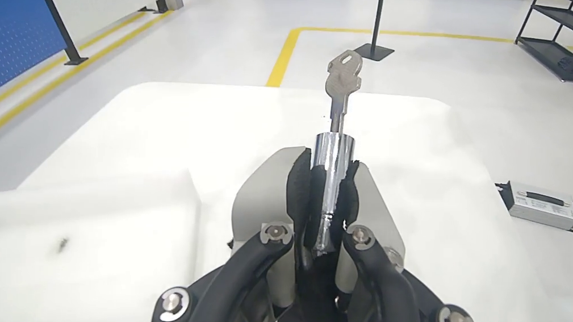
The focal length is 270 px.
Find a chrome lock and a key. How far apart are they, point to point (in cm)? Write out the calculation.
Chrome lock: pixel (331, 157), depth ≈ 11.7 cm
Key: pixel (343, 78), depth ≈ 12.7 cm
Difference in the image plane ≈ 3.8 cm
Depth difference = 12.7 - 11.7 = 1.0 cm
Distance = √(difference in the image plane² + depth difference²) = √(3.8² + 1.0²) = 3.9 cm
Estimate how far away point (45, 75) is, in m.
2.05
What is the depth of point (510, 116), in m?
1.60
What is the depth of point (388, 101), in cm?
47.0
